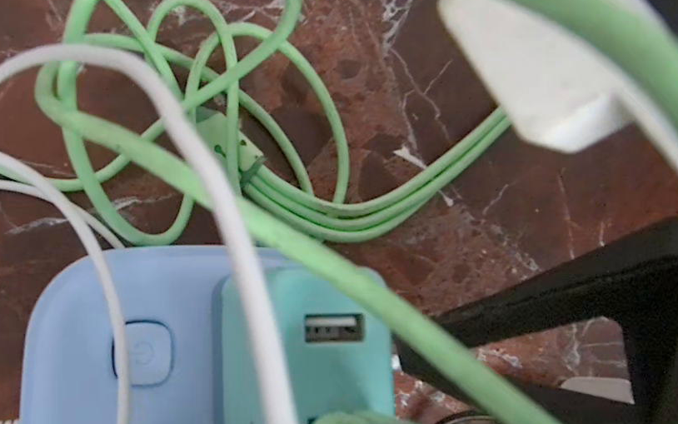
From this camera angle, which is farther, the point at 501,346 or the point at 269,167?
the point at 501,346

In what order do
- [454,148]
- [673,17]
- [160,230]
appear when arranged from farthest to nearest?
[454,148] → [160,230] → [673,17]

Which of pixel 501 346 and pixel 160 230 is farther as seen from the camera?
pixel 501 346

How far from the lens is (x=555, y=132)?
9.1cm

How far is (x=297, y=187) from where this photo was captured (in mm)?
195

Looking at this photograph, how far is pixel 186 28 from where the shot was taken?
0.19 meters

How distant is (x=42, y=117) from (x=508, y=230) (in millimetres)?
166

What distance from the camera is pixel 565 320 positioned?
0.502 ft

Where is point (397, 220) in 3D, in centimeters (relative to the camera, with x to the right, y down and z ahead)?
(1.7, 0.3, 19.9)

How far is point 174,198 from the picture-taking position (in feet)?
0.59

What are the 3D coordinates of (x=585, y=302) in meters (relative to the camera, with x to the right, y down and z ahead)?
(0.054, 0.020, 0.149)

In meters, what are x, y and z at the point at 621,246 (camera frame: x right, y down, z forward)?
(0.061, 0.008, 0.148)

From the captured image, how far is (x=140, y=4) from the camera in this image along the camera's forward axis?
7.18 inches

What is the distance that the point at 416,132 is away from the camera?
214mm

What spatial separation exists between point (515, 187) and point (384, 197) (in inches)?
2.21

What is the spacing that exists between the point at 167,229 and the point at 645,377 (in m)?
0.13

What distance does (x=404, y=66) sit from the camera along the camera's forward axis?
0.21 m

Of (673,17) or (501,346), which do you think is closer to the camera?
(673,17)

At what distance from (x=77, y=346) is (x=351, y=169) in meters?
0.11

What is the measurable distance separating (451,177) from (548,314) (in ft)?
0.22

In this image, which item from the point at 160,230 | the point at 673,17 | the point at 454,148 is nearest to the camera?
the point at 673,17

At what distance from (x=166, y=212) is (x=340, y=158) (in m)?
0.06

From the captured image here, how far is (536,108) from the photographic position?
9.0cm
